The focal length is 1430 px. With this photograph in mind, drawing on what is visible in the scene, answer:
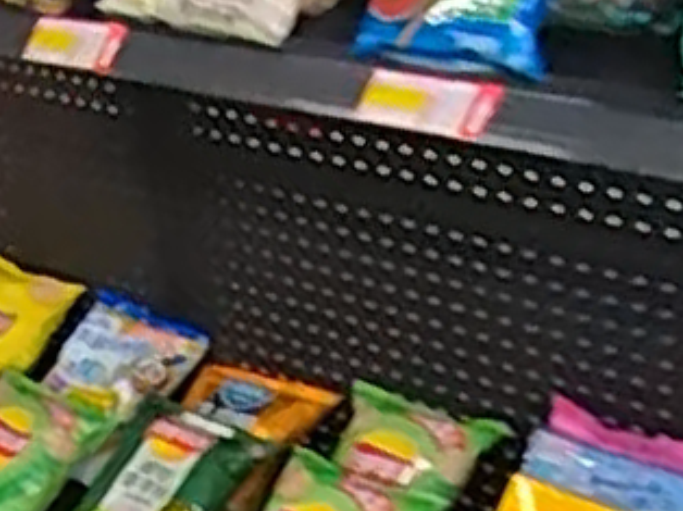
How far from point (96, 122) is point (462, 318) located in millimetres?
443

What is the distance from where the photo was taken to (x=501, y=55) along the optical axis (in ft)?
2.92

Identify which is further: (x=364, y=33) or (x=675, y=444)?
(x=675, y=444)

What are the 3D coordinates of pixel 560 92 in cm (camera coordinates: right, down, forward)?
(12.9, -9.7, 87.4)

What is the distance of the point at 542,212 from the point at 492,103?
0.33 m

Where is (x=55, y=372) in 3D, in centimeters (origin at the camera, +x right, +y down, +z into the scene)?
(-30.6, 12.6, 150.6)

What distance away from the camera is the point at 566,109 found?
872 millimetres

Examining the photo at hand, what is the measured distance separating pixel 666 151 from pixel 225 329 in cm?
74.6

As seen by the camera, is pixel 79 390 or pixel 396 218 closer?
pixel 396 218

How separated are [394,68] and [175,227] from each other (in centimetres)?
59.7

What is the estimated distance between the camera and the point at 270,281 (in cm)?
142.5

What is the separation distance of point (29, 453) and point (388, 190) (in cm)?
45.8

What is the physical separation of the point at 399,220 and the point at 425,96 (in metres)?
0.40

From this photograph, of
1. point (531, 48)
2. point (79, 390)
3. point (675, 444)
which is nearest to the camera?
point (531, 48)

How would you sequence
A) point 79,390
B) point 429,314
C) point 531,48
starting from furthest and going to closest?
point 79,390
point 429,314
point 531,48

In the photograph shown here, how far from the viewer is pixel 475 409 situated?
1348mm

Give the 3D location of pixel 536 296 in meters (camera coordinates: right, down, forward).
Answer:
(0.165, 0.036, 1.251)

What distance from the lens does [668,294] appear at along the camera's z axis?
3.863 ft

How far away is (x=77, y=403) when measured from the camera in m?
1.45

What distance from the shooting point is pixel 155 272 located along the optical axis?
1531 mm

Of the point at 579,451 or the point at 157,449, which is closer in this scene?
the point at 579,451

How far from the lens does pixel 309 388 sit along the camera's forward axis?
144.6 centimetres

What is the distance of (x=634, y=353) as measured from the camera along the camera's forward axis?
3.989ft
